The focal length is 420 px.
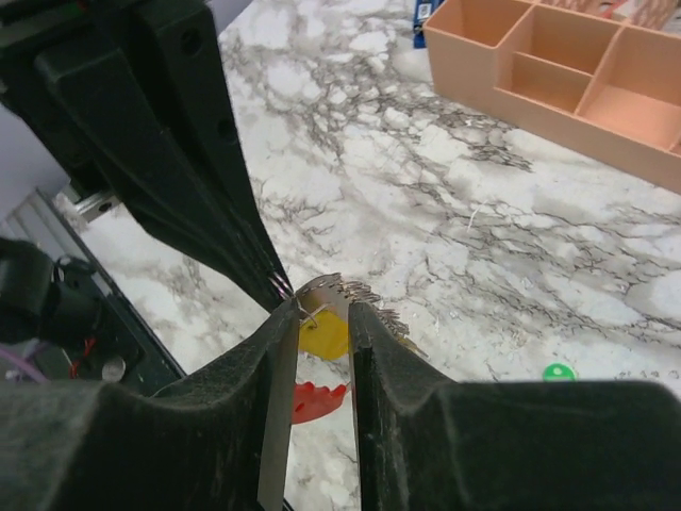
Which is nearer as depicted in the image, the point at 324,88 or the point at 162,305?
the point at 162,305

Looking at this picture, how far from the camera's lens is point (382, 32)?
1.826 feet

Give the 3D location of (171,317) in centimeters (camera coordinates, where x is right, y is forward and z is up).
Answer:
(-19.1, 46.7, -6.7)

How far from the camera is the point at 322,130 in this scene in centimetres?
51.3

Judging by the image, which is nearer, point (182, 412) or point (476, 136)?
point (182, 412)

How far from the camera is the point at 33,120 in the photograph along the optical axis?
0.128m

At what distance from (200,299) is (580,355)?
1.221ft

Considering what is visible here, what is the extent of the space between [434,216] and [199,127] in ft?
1.005

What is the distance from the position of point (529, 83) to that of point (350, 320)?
390 mm

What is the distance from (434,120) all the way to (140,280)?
0.393 m

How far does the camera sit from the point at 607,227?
36.2 cm

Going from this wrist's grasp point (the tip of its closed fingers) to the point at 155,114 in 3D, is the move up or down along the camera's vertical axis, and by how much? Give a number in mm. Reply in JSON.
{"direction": "up", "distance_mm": 69}

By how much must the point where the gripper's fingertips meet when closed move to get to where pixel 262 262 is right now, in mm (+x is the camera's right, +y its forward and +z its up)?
(-27, 29, 16)

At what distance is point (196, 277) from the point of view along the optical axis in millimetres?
479

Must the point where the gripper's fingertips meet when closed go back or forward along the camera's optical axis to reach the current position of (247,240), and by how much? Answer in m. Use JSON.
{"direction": "forward", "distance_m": 0.024}

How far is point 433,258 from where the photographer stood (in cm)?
40.0

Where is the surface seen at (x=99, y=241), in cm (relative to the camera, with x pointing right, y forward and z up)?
(-32.6, 55.7, 2.2)

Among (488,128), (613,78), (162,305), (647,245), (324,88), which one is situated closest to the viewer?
(647,245)

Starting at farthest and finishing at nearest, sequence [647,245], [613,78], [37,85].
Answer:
[613,78] > [647,245] > [37,85]

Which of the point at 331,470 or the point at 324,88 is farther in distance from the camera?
the point at 324,88

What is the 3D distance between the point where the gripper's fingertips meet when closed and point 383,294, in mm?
256

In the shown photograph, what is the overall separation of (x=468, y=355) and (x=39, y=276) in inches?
16.24

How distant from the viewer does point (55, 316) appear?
1.430 ft

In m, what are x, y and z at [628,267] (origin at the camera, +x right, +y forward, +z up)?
(0.237, 0.343, -0.008)

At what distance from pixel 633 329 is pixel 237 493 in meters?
0.355

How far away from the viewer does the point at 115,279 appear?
0.518m

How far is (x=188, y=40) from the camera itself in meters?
0.129
